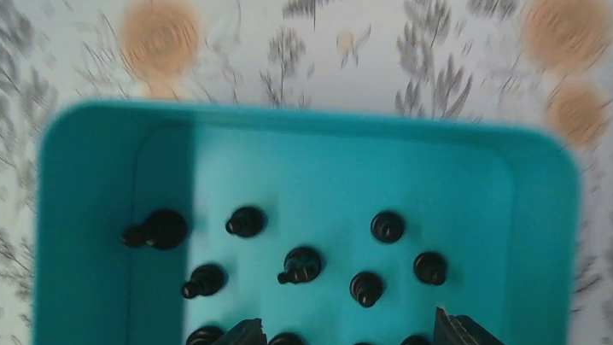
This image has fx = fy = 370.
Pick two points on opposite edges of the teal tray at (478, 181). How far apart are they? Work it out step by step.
Actual size ≈ 18.7 cm
Edges: (37, 254), (571, 267)
Size in pixels = √((571 − 37)² + (267 − 254)²) = 534 px
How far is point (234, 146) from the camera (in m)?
0.176
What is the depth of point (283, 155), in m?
0.175
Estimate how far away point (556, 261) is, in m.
0.129
